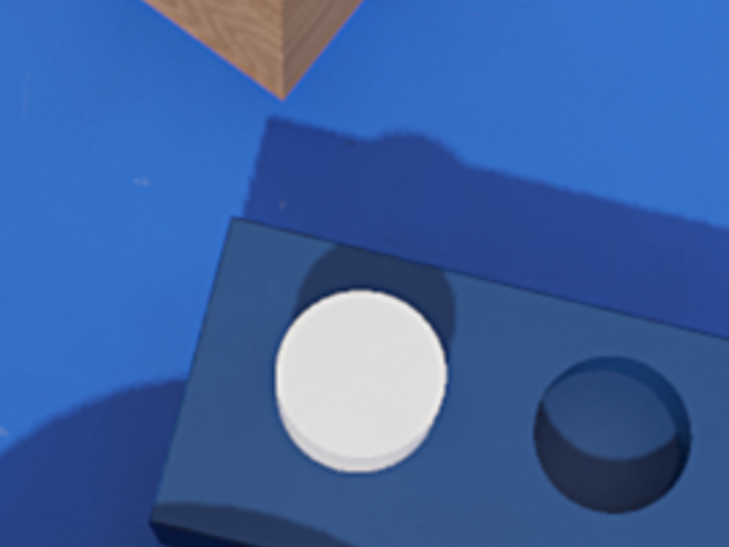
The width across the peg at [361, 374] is 2.3 centimeters.
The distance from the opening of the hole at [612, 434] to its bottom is 1.2 centimeters.
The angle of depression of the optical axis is 77°.
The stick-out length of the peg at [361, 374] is 1.4 centimeters.
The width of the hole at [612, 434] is 2.3 centimeters.
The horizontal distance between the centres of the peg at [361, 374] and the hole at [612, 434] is 3.7 centimeters.
